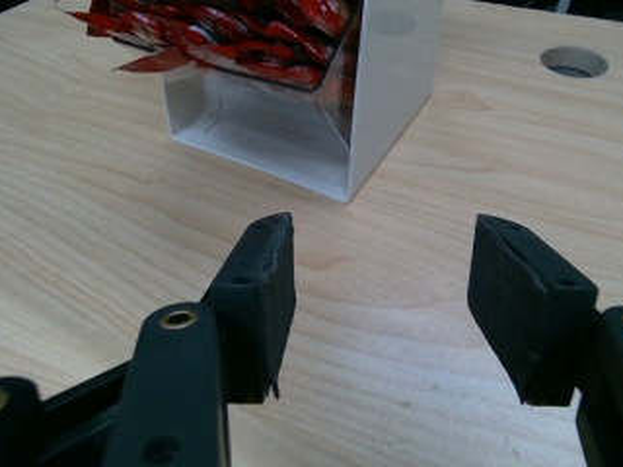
What's the as-the-crow-flies distance from the spot at x=244, y=104 to the sachets at x=228, y=34 (centimeters)? Reply in plain English.
They're about 12.7 cm apart.

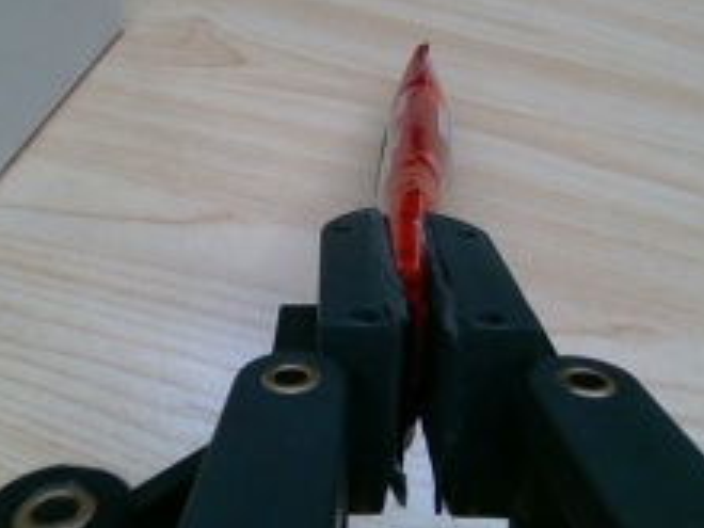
What's the as-the-crow-flies distance from the spot at x=552, y=219 to the spot at x=590, y=379 (centimeters)? Reply in plain English.
They're about 13.0 cm apart.

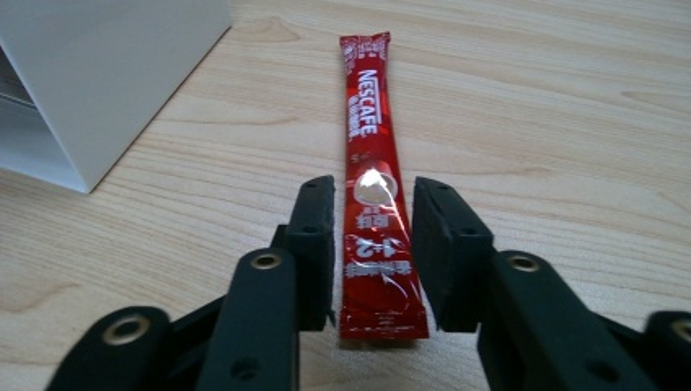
What's the as-the-crow-flies distance from the wooden table at x=569, y=123 to the red coffee stick sachet at x=370, y=188 (centimeters)? Reply in plain English.
They're about 10.8 cm apart.

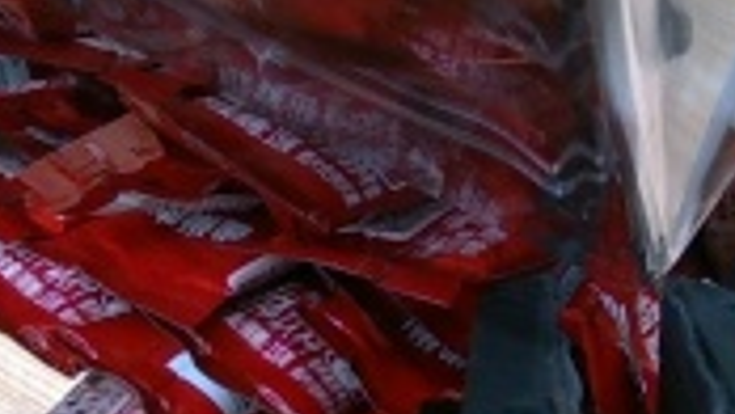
What's the as-the-crow-flies distance from the spot at x=323, y=365 to the spot at x=40, y=10 (centimeters)? Reply in plain English.
They're about 5.4 cm apart.

